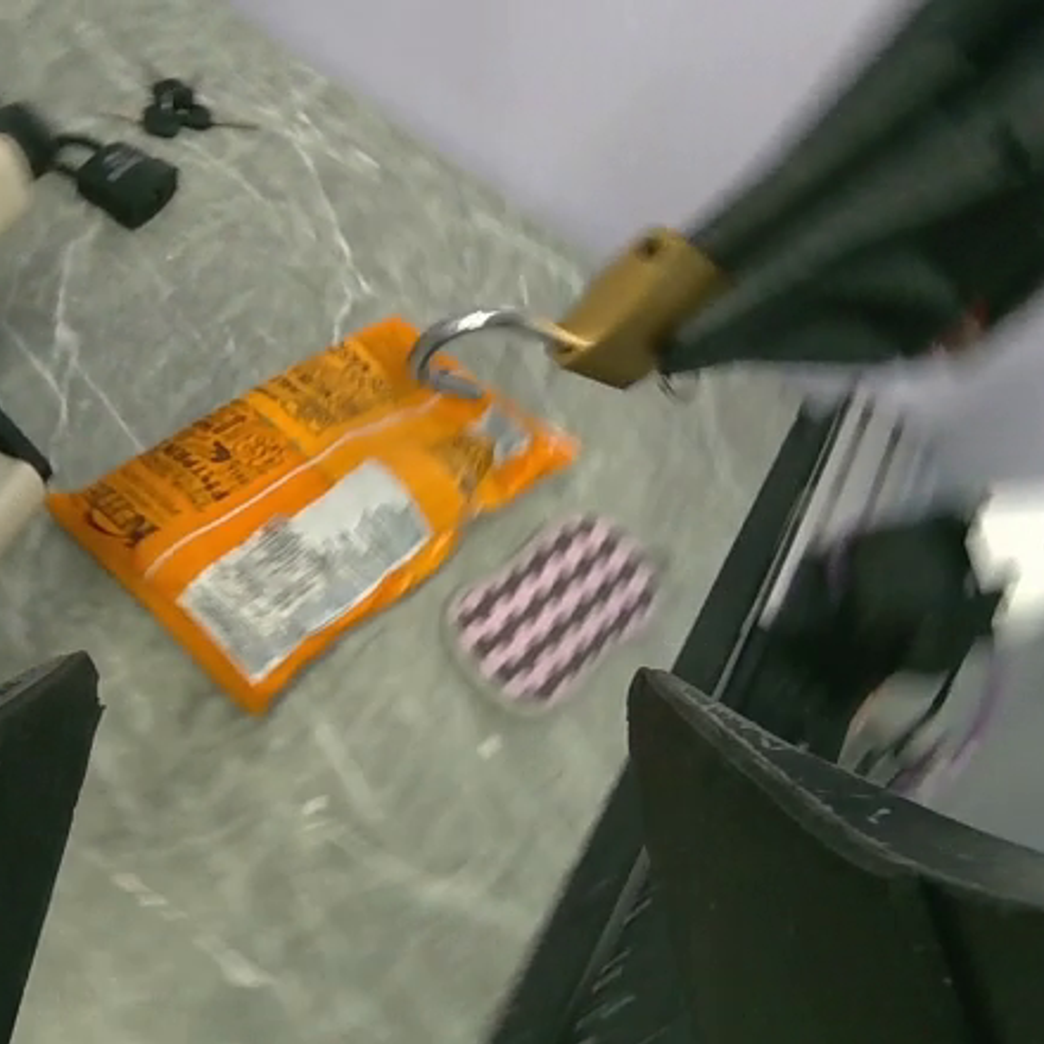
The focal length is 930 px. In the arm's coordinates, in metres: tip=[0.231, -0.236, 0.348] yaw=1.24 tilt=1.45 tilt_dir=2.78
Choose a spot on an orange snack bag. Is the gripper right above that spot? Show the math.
Orange snack bag: at (302, 504)
Where the gripper would land: (195, 987)
Gap right in the picture ≈ 0.025 m
Gap up in the picture ≈ 0.251 m
Picture right, in the arm's axes = (cos(yaw), sin(yaw)) = (cos(1.24), sin(1.24)) = (0.325, 0.946)
Picture up, in the arm's axes = (-sin(yaw), cos(yaw)) = (-0.946, 0.325)
Move = gap right × picture right + gap up × picture up = 0.025 × (0.325, 0.946) + 0.251 × (-0.946, 0.325) = (-0.229, 0.105) m
Goal = tip + move = (0.231, -0.236) + (-0.229, 0.105) = (0.002, -0.131) m
Length of the move = √((-0.229)² + 0.105²) = 0.252 m
Lined up (within 0.02 m)? 0.252 ≥ 0.02, so no
